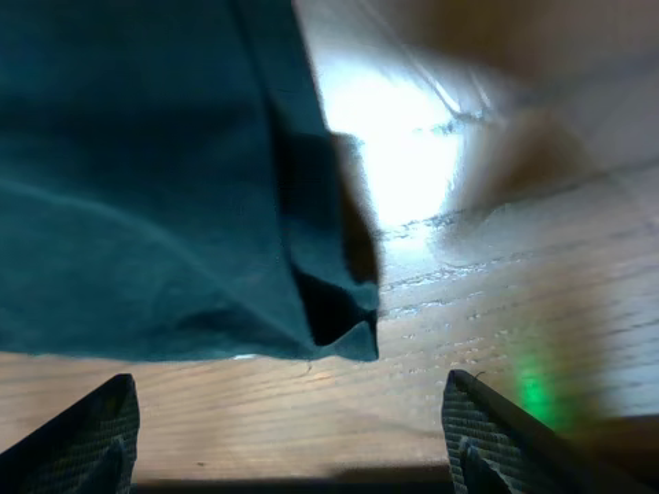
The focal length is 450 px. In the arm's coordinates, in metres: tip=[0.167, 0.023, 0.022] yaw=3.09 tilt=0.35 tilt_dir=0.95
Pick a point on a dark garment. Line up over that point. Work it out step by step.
Dark garment: at (96, 187)
Where the gripper would land: (312, 287)
Gap right in the picture ~ -0.057 m
Gap up in the picture ~ 0.025 m
Picture right, in the arm's axes = (cos(yaw), sin(yaw)) = (cos(3.09), sin(3.09)) = (-0.999, 0.052)
Picture up, in the arm's axes = (-sin(yaw), cos(yaw)) = (-0.052, -0.999)
Move = gap right * picture right + gap up * picture up = -0.057 * (-0.999, 0.052) + 0.025 * (-0.052, -0.999) = (0.056, -0.028) m
Target = tip + move = (0.167, 0.023) + (0.056, -0.028) = (0.223, -0.005) m
Length of the move = sqrt(0.056**2 + (-0.028)**2) = 0.063 m
Already lined up (within 0.02 m)? 0.063 >= 0.02, so no
